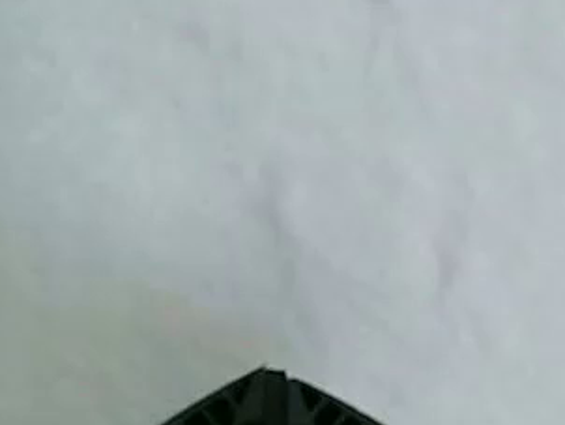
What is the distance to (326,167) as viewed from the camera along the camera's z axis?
0.138 meters

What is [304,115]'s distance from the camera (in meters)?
0.139

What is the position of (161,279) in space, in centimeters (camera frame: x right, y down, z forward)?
(-2.0, 1.1, 14.0)

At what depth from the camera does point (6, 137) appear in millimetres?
146

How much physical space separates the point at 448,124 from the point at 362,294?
3.1 cm

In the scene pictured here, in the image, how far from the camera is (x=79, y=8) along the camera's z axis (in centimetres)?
14.6

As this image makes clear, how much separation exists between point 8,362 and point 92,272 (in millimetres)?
21

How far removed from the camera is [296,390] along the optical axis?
0.120 metres

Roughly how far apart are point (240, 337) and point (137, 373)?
1.8 centimetres

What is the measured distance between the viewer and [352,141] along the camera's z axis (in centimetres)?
13.8

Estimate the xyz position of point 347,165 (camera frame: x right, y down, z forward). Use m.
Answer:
(0.010, -0.008, 0.138)

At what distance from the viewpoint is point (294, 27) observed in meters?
0.141

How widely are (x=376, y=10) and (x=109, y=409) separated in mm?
79

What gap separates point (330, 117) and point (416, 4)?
23 mm

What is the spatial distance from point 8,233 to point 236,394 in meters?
0.051

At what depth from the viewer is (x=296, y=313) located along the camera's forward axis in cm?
13.7

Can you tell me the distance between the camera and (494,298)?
0.132 m

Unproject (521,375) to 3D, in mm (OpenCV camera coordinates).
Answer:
(38, 26, 131)
